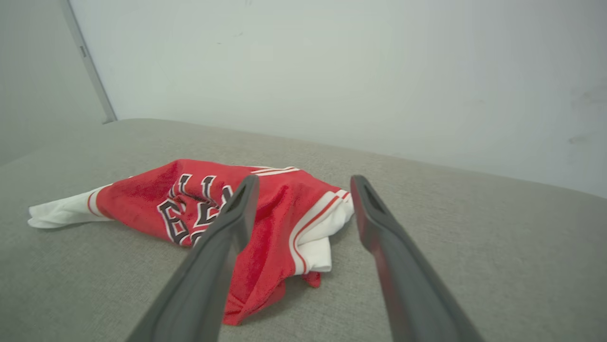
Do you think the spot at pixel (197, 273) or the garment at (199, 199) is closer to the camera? The spot at pixel (197, 273)
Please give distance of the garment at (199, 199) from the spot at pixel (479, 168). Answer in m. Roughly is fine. Roughly 0.62m
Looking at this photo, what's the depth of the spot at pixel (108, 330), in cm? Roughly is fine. Roughly 18cm
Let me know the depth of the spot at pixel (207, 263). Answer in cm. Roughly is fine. Roughly 7cm
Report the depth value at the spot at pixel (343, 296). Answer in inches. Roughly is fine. Roughly 8in
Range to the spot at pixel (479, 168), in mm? Roughly 544mm
